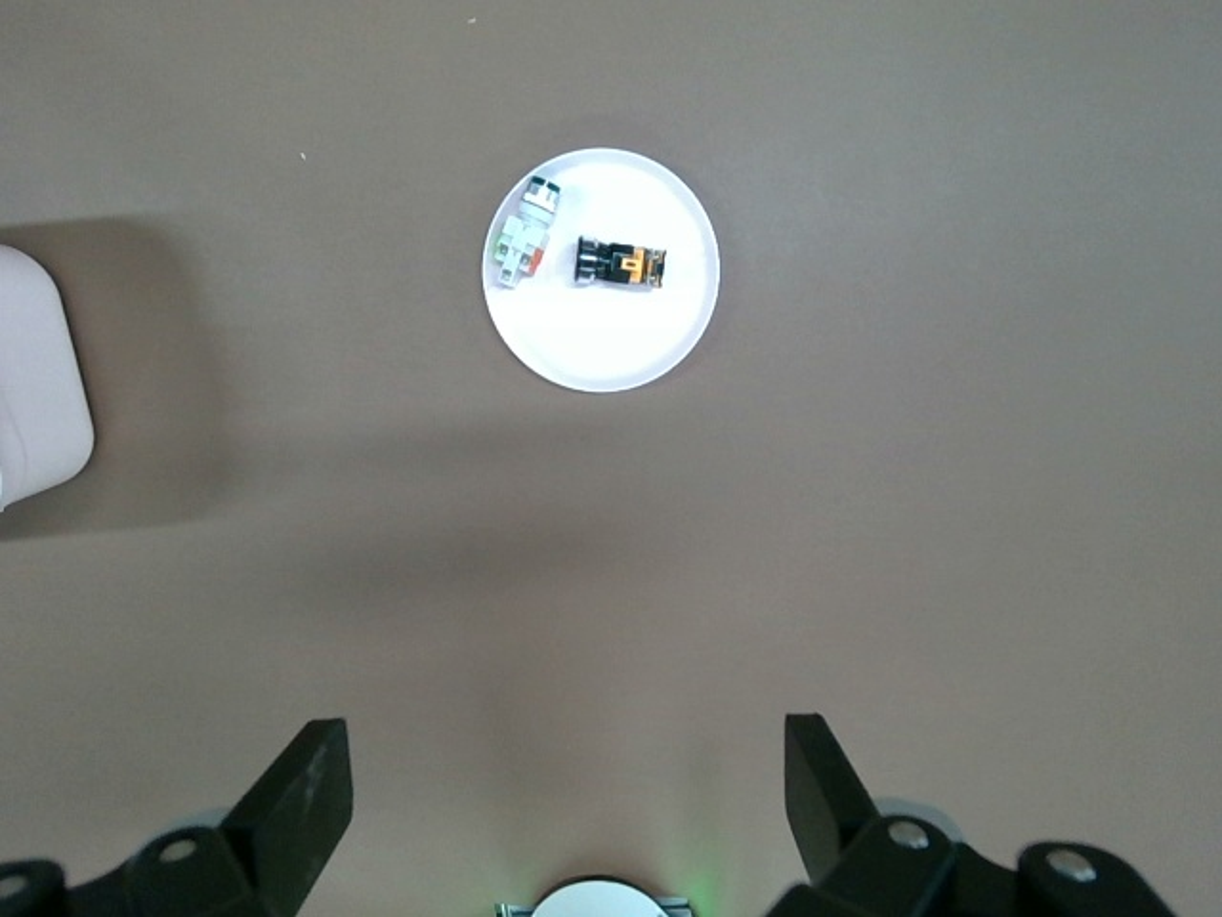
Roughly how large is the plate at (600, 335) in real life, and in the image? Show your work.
Physical span: about 18.5 cm
Edge pixels: (601, 149), (601, 390)
Span in pixels = 390 - 149 = 241 px
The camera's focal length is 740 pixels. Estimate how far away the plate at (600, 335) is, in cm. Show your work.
Depth = focal length * physical span / span in pixels = 740 * 18.5 / 241 = 56.8 cm
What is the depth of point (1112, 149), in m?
0.561
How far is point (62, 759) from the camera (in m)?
0.699
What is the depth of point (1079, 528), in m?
0.623
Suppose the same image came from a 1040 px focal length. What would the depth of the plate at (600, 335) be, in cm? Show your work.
Depth = focal length * physical span / span in pixels = 1040 * 18.5 / 241 = 79.8 cm
